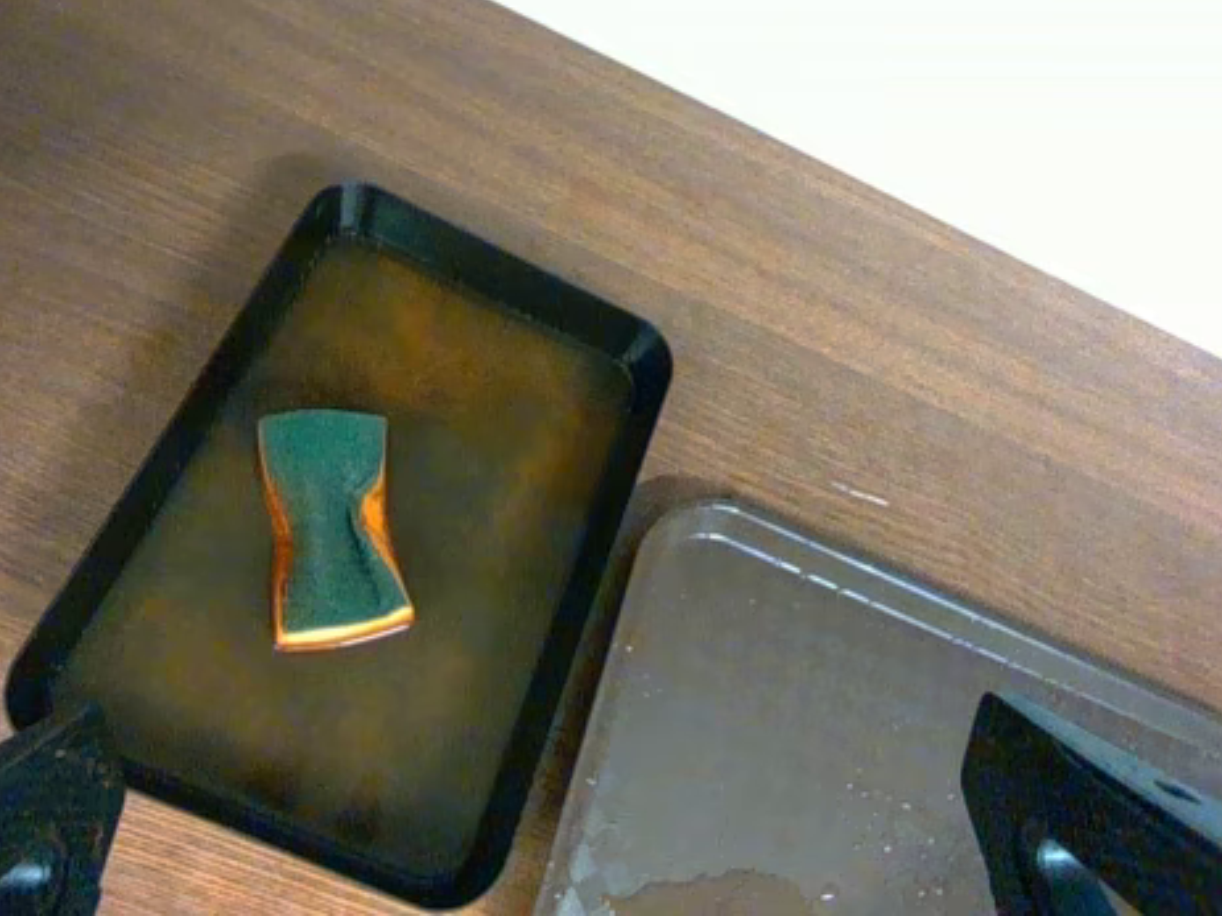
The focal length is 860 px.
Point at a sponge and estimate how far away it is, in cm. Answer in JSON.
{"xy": [339, 587], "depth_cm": 34.5}
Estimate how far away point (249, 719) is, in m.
0.341
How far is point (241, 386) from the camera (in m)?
0.391
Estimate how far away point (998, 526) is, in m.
0.494
